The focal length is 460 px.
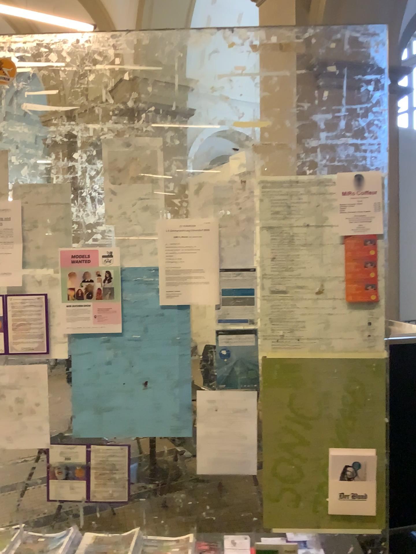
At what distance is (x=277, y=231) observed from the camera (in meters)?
1.59

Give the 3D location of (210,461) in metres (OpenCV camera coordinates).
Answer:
(0.01, 0.68, 1.63)

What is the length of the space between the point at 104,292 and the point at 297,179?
777 millimetres

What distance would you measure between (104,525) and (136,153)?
1.81 meters

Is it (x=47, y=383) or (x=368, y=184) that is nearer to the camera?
(x=368, y=184)

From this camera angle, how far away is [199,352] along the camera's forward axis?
63.4 inches

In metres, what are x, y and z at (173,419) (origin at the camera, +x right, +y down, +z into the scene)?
(-0.12, 0.53, 1.62)

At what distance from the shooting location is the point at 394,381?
2408 mm

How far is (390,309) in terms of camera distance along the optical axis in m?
1.64

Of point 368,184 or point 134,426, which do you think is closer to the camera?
point 368,184

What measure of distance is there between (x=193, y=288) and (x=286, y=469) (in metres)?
0.72

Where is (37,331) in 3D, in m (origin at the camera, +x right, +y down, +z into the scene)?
(-0.60, 0.21, 1.61)

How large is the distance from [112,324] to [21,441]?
557mm

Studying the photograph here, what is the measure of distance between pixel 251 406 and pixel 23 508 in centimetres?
198

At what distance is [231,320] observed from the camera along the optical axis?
5.26 ft

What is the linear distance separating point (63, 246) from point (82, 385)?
19.6 inches

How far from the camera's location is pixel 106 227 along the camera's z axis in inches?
63.4

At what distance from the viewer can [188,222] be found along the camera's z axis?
158 cm

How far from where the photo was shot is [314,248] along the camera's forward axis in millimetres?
1592

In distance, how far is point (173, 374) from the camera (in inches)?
63.9
